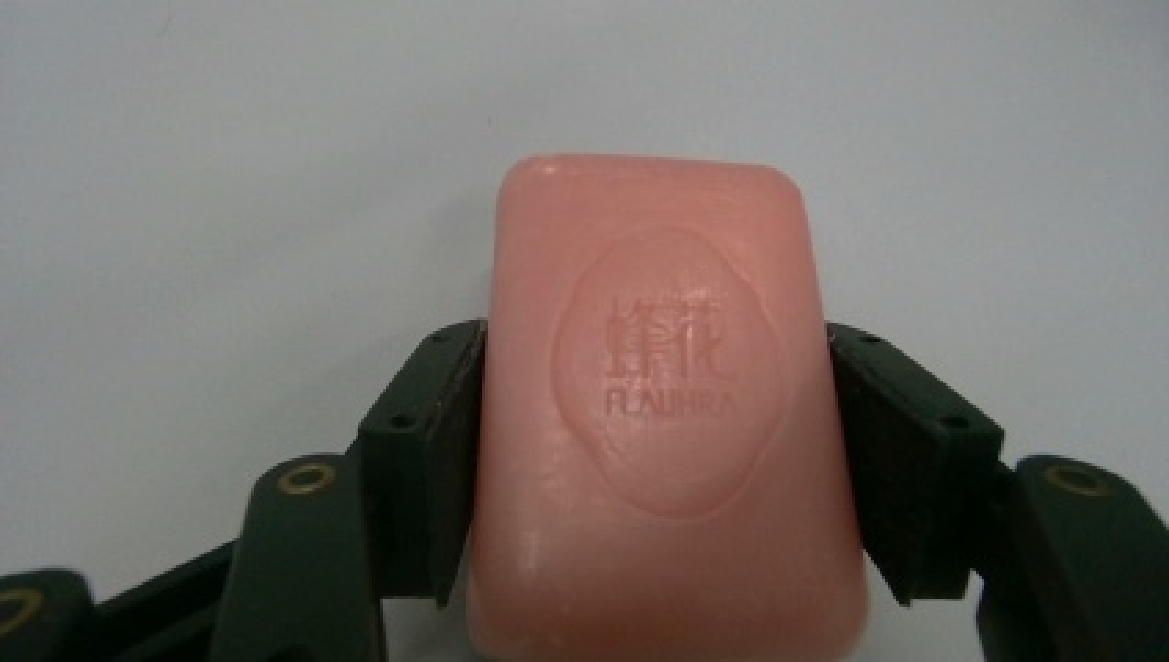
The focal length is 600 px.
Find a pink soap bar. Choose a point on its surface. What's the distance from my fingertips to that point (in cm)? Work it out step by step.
Where the fingertips would meet: pixel (635, 371), depth ~ 11.4 cm
Pink soap bar: pixel (663, 415), depth ~ 7.0 cm
Ahead = object depth - fingertip depth = 7.0 - 11.4 = -4.4 cm
Right of the fingertips ~ 0.0 cm
Down from the fingertips ~ 0.2 cm
Total distance = sqrt(ahead**2 + right**2 + down**2) = sqrt((-4.4)**2 + 0.0**2 + 0.2**2) = 4.4 cm
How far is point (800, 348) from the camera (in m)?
0.076
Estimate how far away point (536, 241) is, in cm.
7.9
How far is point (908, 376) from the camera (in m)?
0.074
